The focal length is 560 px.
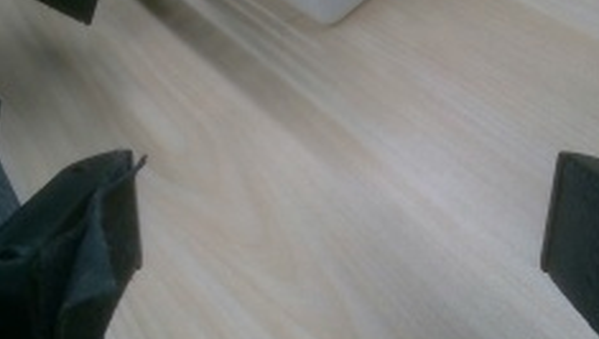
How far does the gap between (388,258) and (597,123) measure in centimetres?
7.6

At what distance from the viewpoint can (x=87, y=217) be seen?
0.077 m

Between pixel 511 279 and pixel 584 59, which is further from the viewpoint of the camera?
pixel 584 59

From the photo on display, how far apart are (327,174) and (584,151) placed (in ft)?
0.258

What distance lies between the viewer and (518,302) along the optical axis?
14.9 cm

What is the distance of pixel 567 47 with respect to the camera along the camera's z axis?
0.186 metres

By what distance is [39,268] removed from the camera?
0.063 meters

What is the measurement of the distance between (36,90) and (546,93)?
218 millimetres

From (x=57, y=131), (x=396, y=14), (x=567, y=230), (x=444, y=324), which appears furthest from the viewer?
(x=57, y=131)

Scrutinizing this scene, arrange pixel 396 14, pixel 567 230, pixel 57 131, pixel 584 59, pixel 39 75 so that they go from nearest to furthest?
pixel 567 230
pixel 584 59
pixel 396 14
pixel 57 131
pixel 39 75

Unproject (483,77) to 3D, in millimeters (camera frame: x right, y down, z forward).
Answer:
(63, -32, 189)

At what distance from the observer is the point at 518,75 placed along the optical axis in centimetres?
18.5

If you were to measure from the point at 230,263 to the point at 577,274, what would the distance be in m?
0.111

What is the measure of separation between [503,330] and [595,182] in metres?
0.073

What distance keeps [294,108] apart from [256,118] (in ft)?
0.050

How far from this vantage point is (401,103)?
19.3 centimetres

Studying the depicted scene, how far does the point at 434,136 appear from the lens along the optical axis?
18.3 centimetres

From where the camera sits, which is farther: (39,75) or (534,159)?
(39,75)

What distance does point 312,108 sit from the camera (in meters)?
0.204

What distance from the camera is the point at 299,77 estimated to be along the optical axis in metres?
0.213

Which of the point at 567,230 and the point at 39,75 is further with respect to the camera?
the point at 39,75

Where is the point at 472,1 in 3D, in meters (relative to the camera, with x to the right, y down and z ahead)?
(0.066, -0.064, 0.208)

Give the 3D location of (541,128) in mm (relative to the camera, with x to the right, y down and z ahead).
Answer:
(75, -13, 173)
